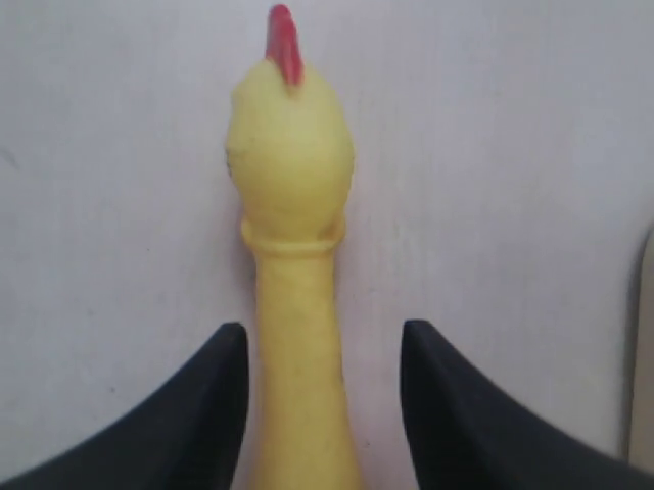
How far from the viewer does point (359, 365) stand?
0.190 meters

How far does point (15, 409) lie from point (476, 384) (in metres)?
0.165

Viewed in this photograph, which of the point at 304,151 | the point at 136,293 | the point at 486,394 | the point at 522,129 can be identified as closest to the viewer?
the point at 486,394

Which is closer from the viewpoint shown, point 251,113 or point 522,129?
point 251,113

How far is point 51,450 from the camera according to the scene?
17.7 cm

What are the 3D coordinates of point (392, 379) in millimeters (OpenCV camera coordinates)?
(26, 59, 191)

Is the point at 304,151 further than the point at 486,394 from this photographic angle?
Yes

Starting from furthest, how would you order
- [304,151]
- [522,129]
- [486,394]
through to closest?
[522,129], [304,151], [486,394]

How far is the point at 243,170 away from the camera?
14.0cm

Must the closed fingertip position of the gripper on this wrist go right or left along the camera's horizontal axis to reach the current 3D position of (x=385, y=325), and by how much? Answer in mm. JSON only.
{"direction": "right", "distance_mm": 24}

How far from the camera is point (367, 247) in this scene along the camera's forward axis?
0.633ft

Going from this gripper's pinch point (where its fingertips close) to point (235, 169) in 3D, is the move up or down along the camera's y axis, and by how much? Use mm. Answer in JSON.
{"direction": "up", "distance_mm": 47}

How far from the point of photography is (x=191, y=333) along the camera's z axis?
0.605 feet

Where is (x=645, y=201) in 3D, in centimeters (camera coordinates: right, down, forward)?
(13.0, -0.9, 20.7)

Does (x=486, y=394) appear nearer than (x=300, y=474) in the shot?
Yes

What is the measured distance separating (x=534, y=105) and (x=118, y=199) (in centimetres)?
16.6

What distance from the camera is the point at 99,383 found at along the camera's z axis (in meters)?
0.180

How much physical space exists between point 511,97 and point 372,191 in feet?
0.225

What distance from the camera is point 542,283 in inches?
7.89

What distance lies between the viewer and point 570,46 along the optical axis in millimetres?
208

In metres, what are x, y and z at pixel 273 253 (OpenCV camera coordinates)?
(-0.015, 0.009, 0.143)

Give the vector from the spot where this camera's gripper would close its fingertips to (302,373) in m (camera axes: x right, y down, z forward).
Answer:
(-0.006, 0.011, 0.023)

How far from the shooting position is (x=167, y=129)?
187 mm

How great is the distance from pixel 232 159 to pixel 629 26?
0.590 ft

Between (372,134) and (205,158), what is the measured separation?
6.4cm

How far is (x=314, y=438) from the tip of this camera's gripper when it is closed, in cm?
3.5

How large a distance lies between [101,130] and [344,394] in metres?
0.126
